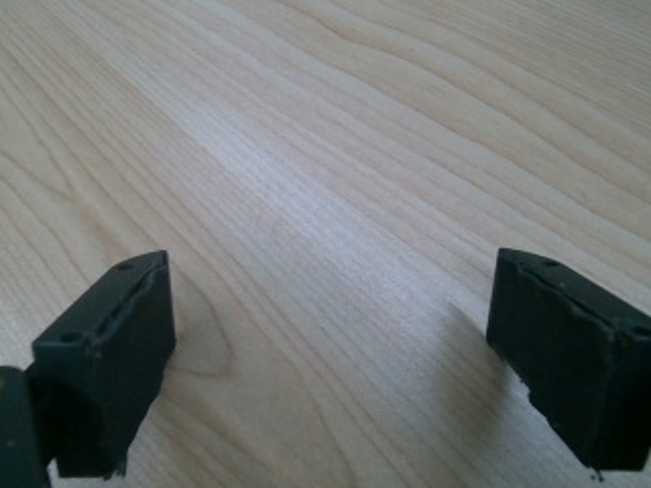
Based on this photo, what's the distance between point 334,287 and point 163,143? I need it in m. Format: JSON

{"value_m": 0.068}

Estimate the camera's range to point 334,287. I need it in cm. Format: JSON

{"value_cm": 11.2}

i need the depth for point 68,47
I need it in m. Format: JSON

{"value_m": 0.148}

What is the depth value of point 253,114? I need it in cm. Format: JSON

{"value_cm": 13.9}

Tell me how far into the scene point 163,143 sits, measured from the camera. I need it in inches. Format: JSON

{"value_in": 5.1}

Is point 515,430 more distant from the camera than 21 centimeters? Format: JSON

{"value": false}

